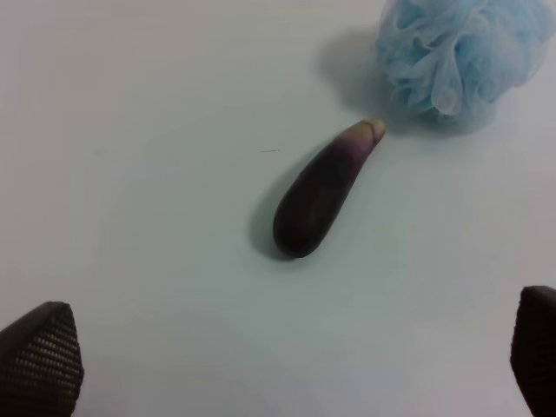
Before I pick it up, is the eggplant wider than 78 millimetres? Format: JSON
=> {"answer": false}
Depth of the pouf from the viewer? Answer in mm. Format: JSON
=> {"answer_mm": 406}
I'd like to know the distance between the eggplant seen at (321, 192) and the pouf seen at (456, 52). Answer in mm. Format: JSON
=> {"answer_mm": 150}
